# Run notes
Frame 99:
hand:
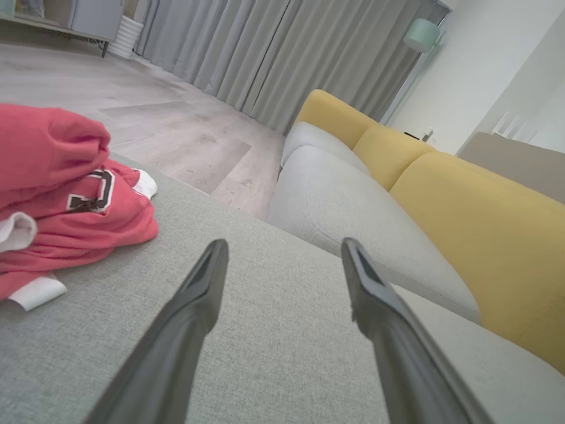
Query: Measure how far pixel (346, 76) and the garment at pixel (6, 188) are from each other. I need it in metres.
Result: 3.706 m
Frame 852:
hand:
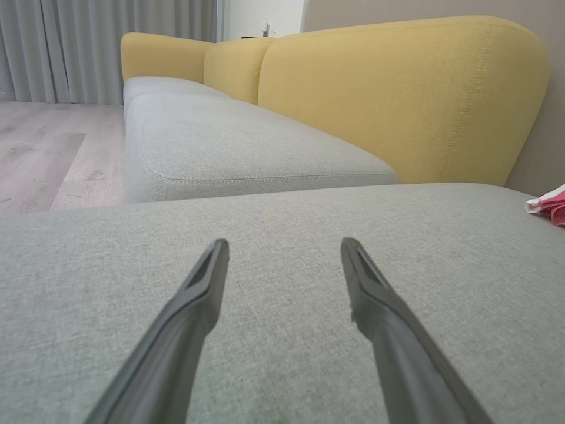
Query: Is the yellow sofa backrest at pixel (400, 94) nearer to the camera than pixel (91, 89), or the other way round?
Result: The yellow sofa backrest at pixel (400, 94)
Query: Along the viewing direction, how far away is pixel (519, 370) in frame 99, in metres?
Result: 0.418 m
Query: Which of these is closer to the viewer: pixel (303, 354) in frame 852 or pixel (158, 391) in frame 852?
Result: Pixel (158, 391) in frame 852
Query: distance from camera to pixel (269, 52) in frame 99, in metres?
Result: 3.332 m
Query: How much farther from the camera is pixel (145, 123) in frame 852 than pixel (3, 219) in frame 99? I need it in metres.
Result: 0.544 m
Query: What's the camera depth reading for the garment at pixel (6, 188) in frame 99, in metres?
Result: 0.165 m
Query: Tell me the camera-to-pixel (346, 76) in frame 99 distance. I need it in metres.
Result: 3.400 m
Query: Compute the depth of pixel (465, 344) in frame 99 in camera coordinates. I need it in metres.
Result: 0.398 m
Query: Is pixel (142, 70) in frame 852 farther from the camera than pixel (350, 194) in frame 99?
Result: Yes
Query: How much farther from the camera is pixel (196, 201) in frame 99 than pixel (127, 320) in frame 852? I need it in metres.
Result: 0.279 m
